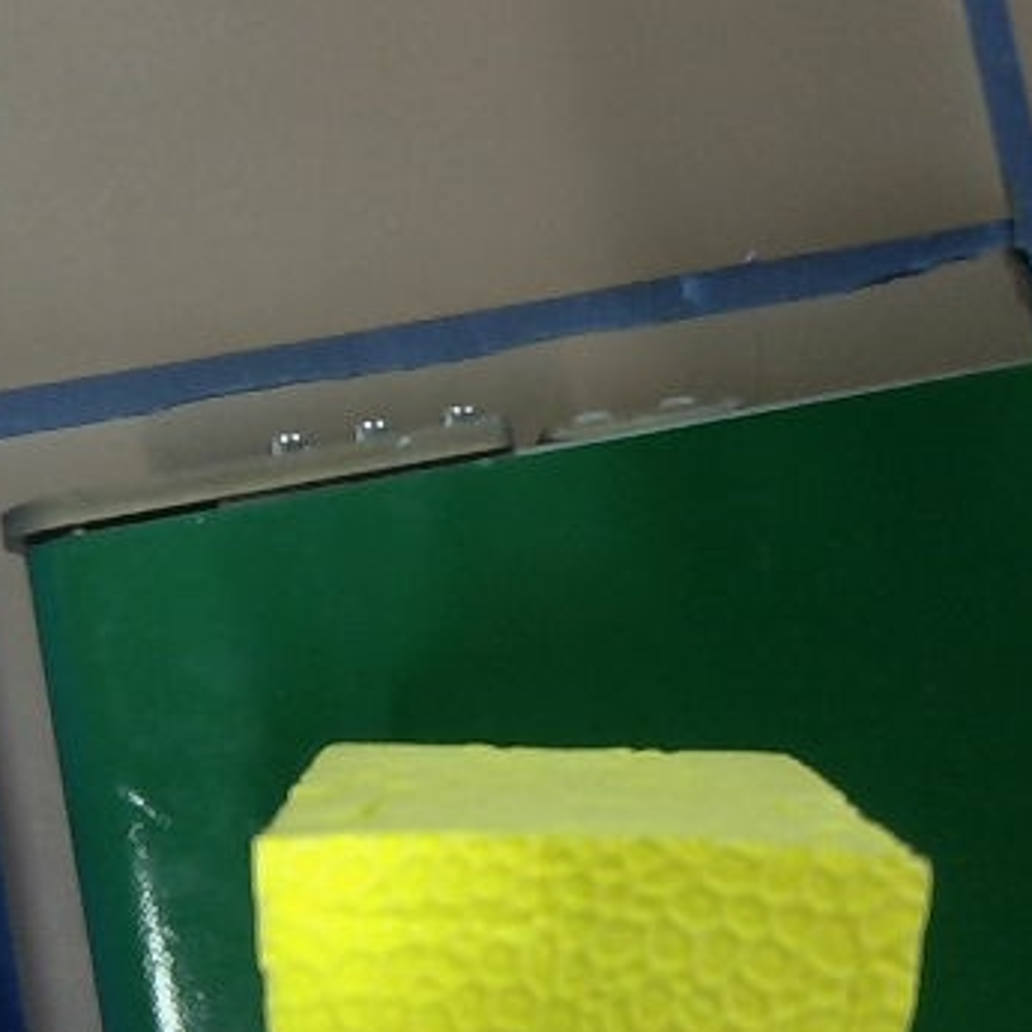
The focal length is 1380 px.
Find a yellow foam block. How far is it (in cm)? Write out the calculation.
Pixel: (590, 991)
Endpoints: (270, 1029), (907, 1029)
Size in the image = 907 - 270 = 637 px
Physical size ~ 5.9 cm
Depth = focal length * physical size / size in the image = 1380 * 5.9 / 637 = 12.8 cm
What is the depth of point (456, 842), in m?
0.13
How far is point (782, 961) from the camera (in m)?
0.13
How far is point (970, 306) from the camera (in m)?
0.30
